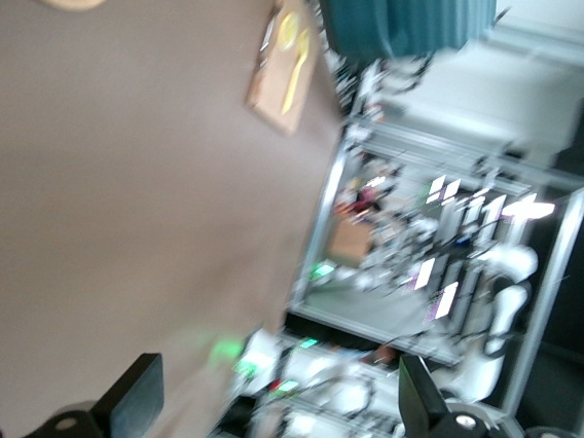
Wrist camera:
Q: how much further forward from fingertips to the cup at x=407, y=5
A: Close to 0.6 inches.
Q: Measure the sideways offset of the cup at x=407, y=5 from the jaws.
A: For the cup at x=407, y=5: 2.0 inches to the right.
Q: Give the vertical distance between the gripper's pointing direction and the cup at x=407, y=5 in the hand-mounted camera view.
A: Around 5.8 inches up, I think.
